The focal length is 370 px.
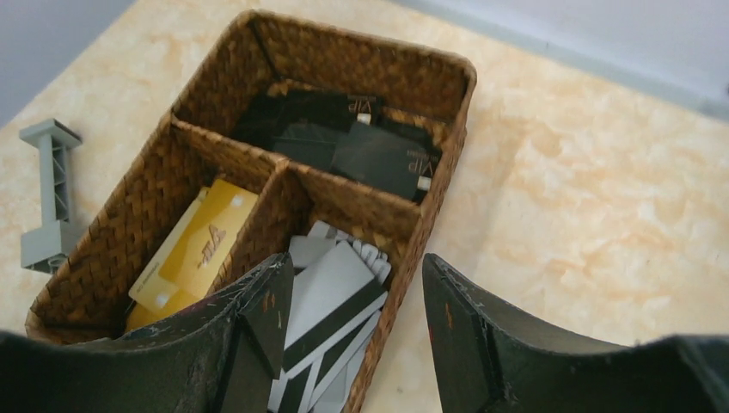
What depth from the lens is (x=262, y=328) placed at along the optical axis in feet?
0.339

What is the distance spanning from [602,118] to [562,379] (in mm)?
325

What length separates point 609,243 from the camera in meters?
0.268

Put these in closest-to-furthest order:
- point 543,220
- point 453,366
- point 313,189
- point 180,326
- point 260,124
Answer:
1. point 180,326
2. point 453,366
3. point 313,189
4. point 543,220
5. point 260,124

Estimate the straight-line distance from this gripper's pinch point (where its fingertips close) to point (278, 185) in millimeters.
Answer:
104

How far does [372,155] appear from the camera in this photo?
0.292 meters

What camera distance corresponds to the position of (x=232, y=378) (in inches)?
3.16

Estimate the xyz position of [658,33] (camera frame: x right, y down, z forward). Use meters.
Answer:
(0.228, -0.136, 0.285)

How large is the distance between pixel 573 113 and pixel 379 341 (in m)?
0.250

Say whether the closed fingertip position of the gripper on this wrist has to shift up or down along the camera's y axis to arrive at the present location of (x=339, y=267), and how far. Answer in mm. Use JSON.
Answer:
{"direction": "down", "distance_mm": 21}

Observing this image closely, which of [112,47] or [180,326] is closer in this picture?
[180,326]

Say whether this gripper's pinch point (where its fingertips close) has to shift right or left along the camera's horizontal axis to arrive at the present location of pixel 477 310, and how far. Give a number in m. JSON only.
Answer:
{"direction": "right", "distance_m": 0.031}

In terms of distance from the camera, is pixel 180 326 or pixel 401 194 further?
pixel 401 194

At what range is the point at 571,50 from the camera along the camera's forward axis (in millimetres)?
331

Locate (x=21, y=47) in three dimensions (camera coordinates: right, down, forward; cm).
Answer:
(-36.4, -17.0, 39.0)

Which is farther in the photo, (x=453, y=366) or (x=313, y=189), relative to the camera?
(x=313, y=189)

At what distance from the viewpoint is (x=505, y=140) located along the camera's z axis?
307 millimetres

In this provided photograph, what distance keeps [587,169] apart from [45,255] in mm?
420

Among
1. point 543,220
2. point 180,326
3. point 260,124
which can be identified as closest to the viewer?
point 180,326

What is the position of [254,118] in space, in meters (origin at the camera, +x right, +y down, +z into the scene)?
(-0.097, -0.079, 0.325)

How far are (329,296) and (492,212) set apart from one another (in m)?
0.138

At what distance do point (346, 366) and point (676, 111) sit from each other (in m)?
0.329

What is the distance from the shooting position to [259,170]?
0.885 ft

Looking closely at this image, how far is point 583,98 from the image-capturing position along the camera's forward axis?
1.031ft

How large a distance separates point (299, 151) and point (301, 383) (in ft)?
0.561

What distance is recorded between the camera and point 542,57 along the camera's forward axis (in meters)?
0.335

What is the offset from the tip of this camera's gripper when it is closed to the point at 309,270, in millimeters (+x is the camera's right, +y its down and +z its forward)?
(-36, 24, 118)
